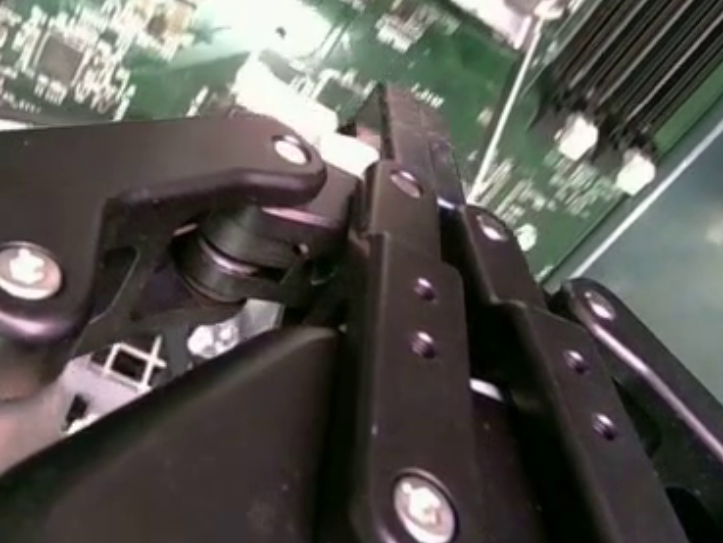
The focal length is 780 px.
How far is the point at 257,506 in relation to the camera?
6.9cm

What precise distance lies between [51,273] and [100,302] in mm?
25

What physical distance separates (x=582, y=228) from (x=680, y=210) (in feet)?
0.114

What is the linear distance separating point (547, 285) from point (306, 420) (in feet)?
0.617

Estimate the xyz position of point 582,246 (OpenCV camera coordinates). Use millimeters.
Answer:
(70, -8, 248)

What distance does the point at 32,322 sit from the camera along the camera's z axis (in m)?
0.069

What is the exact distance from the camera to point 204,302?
0.113 m

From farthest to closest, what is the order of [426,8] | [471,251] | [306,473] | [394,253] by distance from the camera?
[426,8] → [471,251] → [394,253] → [306,473]

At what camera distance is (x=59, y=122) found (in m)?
0.218

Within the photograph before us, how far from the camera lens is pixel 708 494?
0.108m

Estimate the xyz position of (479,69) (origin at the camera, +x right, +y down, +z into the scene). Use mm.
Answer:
(33, -56, 213)

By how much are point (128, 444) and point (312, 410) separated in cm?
2.1

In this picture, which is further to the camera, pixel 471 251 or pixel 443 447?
pixel 471 251

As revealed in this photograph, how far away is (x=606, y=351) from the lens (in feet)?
0.387

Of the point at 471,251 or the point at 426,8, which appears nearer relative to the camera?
the point at 471,251

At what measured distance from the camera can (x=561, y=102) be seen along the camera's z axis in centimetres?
20.3

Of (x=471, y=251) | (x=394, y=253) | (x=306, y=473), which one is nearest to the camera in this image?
(x=306, y=473)

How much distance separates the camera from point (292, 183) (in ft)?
0.364

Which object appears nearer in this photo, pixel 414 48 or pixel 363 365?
pixel 363 365

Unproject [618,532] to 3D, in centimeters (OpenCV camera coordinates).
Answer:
(2.4, 2.4, 7.6)

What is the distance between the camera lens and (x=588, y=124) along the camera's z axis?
207 millimetres

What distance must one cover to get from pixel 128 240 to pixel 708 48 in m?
0.174
